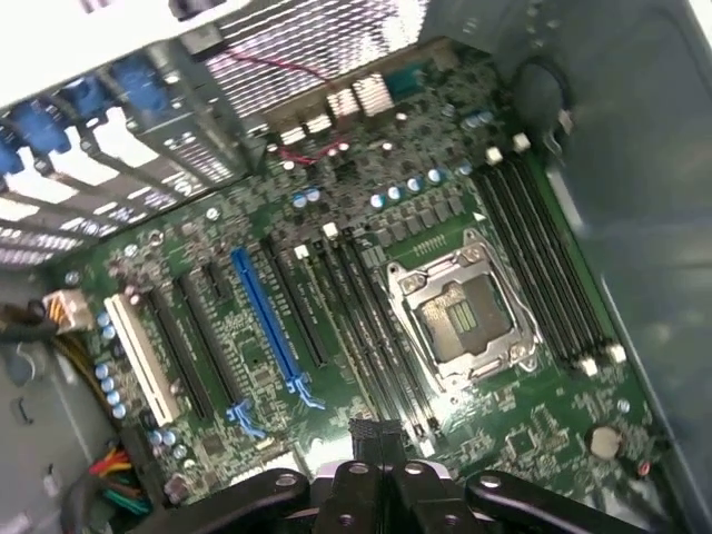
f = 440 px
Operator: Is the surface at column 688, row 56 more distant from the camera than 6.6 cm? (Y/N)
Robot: Y
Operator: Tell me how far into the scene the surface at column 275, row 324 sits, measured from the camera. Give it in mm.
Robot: 281 mm
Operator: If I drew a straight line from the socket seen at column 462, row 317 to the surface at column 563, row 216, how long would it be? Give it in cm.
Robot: 9.9 cm
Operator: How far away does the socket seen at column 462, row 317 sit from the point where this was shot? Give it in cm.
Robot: 29.1 cm
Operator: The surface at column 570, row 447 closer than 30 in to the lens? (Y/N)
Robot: Y
